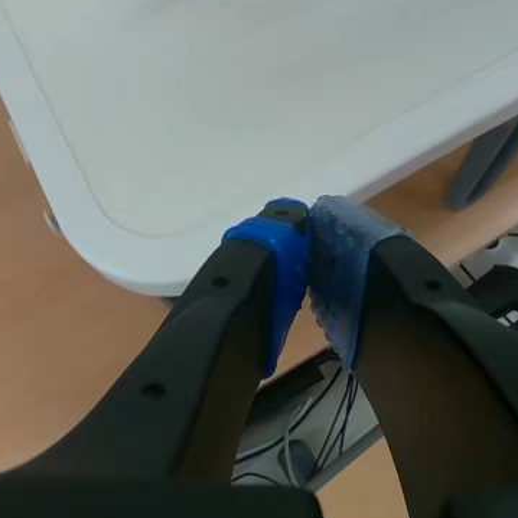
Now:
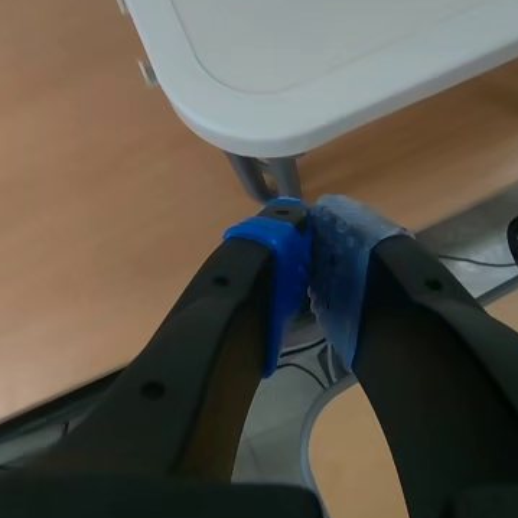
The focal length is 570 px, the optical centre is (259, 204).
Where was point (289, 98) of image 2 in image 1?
[191, 238]
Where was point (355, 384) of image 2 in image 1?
hidden
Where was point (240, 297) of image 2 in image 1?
on the gripper
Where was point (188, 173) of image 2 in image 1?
[115, 296]
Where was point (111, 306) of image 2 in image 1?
[41, 446]
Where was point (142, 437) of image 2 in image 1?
on the gripper
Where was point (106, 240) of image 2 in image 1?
[33, 374]
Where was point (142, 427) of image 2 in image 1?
on the gripper
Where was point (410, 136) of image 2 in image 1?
hidden
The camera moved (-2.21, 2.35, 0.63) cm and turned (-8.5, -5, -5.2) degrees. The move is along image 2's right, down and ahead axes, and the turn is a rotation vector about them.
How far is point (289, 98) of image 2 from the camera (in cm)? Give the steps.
In image 1: (191, 238)
Lens distortion: small
Without the rotation = (191, 238) rotated by (8.5, 5, 5.2) degrees = (242, 149)
Disparity in y = 149 - 98 = 51 px
Pixels from centre = 149 - 204 = -55 px
Depth = (focal length * move down - pixels from centre * move ahead) / disparity = (570 * 2.35 - (-55) * 0.63) / 51 = (1339.5 - (-34.65)) / 51 = 1374.15 / 51 = 26.9 cm
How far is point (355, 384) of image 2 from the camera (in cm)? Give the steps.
In image 1: hidden, so can't triangulate
Depth by eye ≈ 44.8 cm
